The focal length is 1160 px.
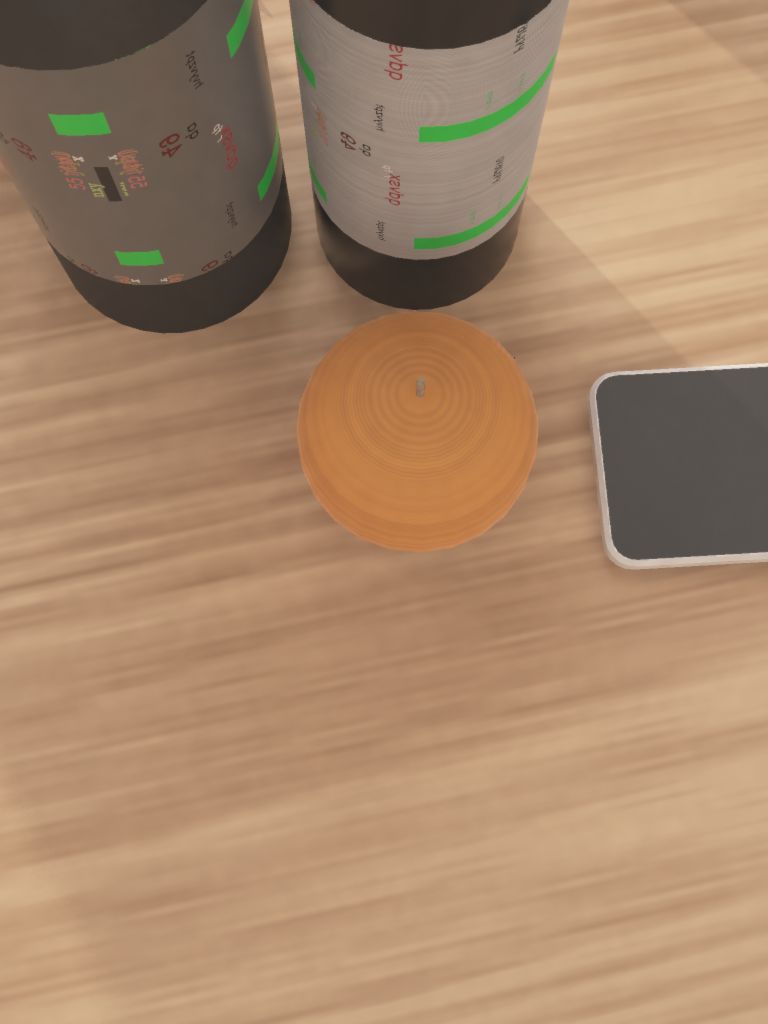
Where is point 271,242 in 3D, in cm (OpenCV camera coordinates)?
(-4.0, -9.5, 40.9)

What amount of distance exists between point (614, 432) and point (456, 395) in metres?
0.086

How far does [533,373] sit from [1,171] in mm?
216

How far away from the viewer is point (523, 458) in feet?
1.177

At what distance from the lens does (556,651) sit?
1.299 ft

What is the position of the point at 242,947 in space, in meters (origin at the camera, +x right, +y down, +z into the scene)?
(-0.045, 0.139, 0.372)

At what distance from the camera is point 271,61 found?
45.5 centimetres

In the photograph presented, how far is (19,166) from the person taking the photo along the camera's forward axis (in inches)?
13.00

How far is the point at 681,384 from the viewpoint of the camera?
411 millimetres

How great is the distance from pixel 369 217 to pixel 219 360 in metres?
0.086

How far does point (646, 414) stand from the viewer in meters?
0.409

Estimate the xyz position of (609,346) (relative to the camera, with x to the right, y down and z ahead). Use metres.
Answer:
(0.082, -0.060, 0.424)

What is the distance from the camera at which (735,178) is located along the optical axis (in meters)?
0.441

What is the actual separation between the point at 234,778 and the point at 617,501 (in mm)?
160

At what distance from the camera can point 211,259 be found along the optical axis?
0.382 m

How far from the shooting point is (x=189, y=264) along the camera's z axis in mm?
379

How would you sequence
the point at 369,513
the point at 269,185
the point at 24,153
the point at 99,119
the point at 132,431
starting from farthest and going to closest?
1. the point at 132,431
2. the point at 269,185
3. the point at 369,513
4. the point at 24,153
5. the point at 99,119

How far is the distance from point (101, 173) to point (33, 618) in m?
0.158

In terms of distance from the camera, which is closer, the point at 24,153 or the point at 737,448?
the point at 24,153

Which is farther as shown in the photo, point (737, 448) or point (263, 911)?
point (737, 448)

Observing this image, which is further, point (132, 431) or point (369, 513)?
point (132, 431)

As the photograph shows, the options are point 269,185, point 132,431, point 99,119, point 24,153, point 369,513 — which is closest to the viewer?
point 99,119

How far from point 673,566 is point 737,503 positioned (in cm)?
3.1
